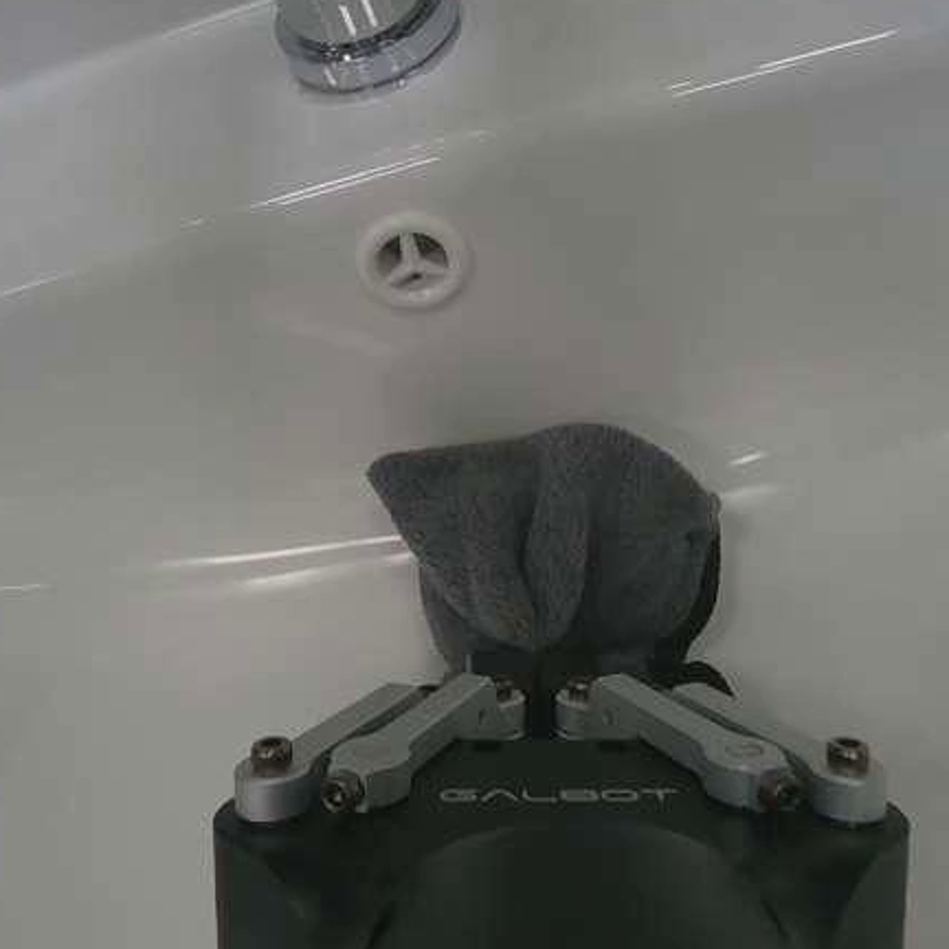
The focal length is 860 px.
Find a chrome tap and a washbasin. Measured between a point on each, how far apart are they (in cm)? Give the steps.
Chrome tap: at (343, 1), depth ≈ 20.7 cm
Washbasin: at (58, 374), depth ≈ 23.5 cm
Gap in the image plane ≈ 12.1 cm
Depth gap = 23.5 - 20.7 = 2.8 cm
Total distance = √(gap in the image plane² + depth gap²) = √(12.1² + 2.8²) = 12.4 cm
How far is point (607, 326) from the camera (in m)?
0.23
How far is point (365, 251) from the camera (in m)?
0.21
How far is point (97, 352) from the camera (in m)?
0.23
